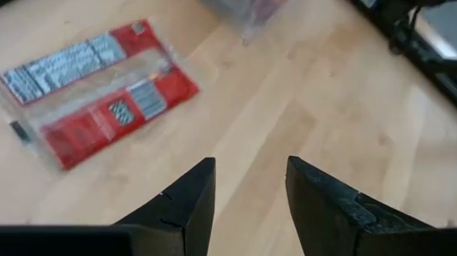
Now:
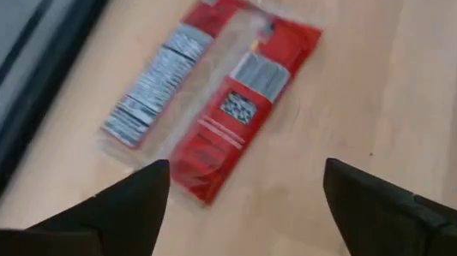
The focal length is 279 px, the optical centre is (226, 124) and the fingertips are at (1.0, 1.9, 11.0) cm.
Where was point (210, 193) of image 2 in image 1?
[72, 162]
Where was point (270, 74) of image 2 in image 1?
[154, 101]
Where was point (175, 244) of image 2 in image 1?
[22, 190]
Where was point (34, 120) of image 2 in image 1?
out of view
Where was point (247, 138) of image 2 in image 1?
[117, 135]
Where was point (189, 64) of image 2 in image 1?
[100, 65]
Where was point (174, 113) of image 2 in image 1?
[70, 94]
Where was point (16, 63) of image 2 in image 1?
out of view
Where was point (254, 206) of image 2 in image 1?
[100, 184]
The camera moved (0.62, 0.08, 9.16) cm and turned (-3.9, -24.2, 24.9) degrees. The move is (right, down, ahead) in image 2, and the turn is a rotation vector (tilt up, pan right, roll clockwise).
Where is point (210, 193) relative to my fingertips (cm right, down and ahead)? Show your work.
In image 1: (72, 162)
Lens distortion: small, but there's too little parallax to triangulate reliably
Depth by eye ≈ 19.0 cm
Right of the camera = (x - centre x) · depth / focal length = (210 - 226) · 19.0 / 279 = -1.1 cm
Down from the camera = (y - centre y) · depth / focal length = (193 - 124) · 19.0 / 279 = 4.7 cm
From the fingertips = (right, down, depth) - fingertips = (-1.1, 4.7, 19.0) - (1.0, 1.9, 11.0) = (-2.1, 2.8, 8.0) cm
Is that point where the fingertips would close? no
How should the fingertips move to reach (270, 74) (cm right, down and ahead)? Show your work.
In image 1: (154, 101)
Lens distortion: small
Corrected for the turn = (154, 101) rotated by (3.9, 24.2, -24.9) degrees = (263, 90)
Shift in y = 90 - 74 = 16 px
Pixels from centre = 90 - 124 = -34 px
Depth = (focal length · move down - pixels from centre · move ahead) / shift = (279 · 0.08 - (-34) · 9.16) / 16 = (22.32 - (-311.44)) / 16 = 333.76 / 16 = 20.9 cm
Right of the camera = (x - centre x) · depth / focal length = (270 - 226) · 20.9 / 279 = 3.3 cm
Down from the camera = (y - centre y) · depth / focal length = (74 - 124) · 20.9 / 279 = -3.7 cm
From the fingertips = (right, down, depth) - fingertips = (3.3, -3.7, 20.9) - (1.0, 1.9, 11.0) = (2.3, -5.6, 9.9) cm
Is that point where the fingertips would close? no
